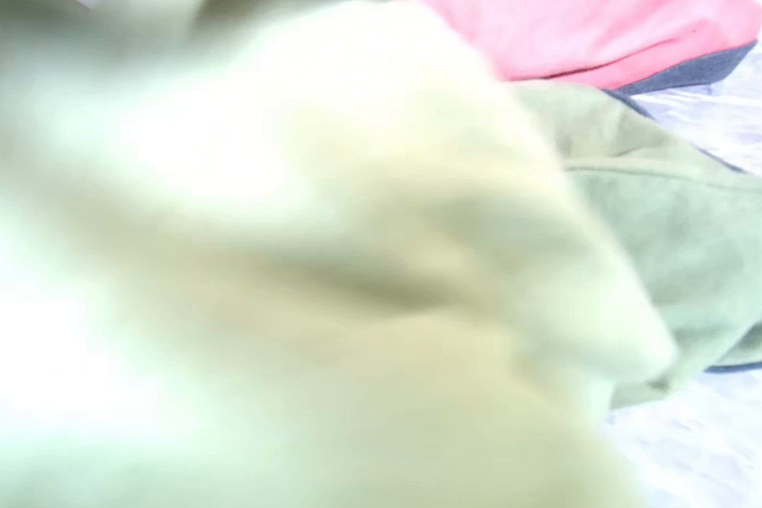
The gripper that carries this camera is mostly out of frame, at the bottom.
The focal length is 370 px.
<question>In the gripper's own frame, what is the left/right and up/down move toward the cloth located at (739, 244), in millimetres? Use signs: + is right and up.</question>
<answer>[120, 46]</answer>
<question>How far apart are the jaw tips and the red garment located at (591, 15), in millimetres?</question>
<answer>198</answer>
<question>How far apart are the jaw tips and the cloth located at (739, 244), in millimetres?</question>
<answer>135</answer>
